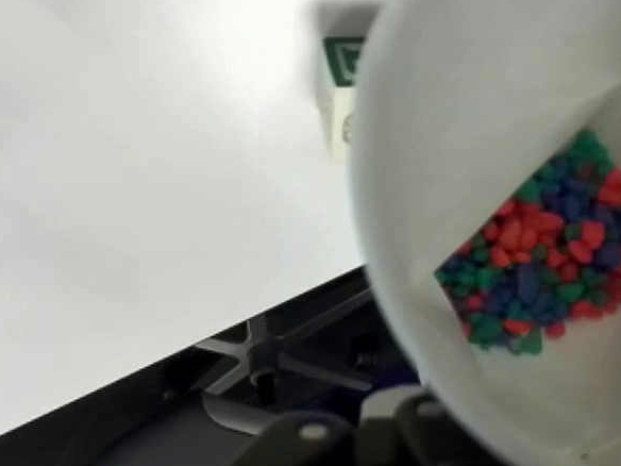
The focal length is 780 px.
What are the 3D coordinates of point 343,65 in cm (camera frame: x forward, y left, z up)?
(25.5, -1.1, 5.4)

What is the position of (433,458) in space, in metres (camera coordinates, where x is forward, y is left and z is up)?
(0.102, -0.016, -0.030)

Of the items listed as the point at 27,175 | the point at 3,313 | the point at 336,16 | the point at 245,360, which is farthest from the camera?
the point at 245,360

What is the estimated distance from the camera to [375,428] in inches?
4.78

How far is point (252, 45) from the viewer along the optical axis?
0.268 metres

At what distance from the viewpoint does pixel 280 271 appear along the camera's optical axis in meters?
0.344

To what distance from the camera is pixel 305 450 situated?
4.22 inches

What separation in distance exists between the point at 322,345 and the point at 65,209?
1.267 metres

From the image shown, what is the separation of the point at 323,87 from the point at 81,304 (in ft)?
0.483

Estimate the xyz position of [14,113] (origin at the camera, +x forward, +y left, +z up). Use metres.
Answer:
(0.275, 0.096, 0.039)

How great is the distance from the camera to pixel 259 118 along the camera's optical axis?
28.9cm

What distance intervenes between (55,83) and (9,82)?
14 mm

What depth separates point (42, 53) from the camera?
0.859ft

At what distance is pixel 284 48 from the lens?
270 millimetres

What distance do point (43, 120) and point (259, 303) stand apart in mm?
123

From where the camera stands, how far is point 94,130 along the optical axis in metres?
0.284

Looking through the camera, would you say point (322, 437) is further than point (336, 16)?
No

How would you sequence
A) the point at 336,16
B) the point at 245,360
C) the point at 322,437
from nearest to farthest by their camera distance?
the point at 322,437 < the point at 336,16 < the point at 245,360

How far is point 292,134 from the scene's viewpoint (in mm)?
296

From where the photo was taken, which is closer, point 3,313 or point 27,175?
point 27,175

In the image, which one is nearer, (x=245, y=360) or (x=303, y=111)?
(x=303, y=111)

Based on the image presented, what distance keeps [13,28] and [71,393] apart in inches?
7.33

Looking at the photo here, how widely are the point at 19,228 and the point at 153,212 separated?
0.158 ft
